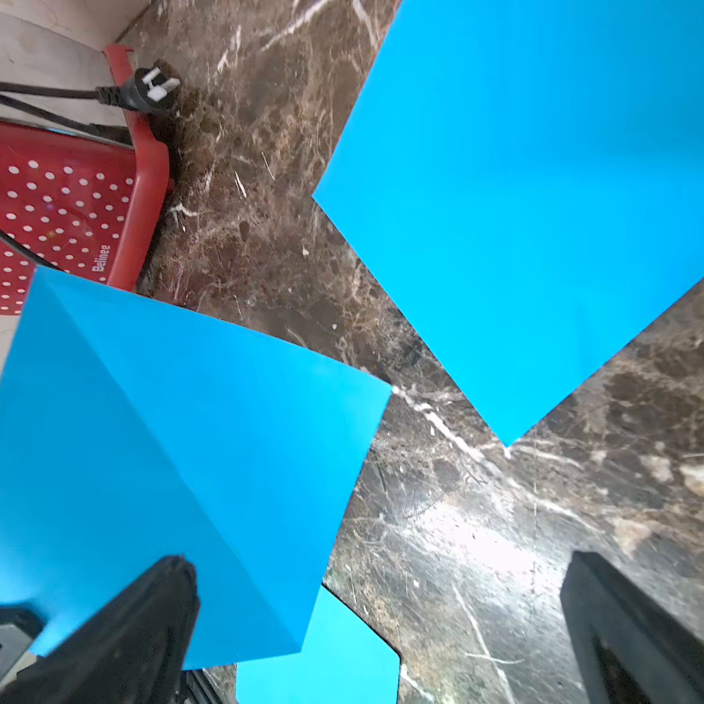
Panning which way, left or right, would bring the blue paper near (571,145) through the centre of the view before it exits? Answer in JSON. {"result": "right"}
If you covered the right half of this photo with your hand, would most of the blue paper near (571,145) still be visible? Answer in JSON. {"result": "no"}
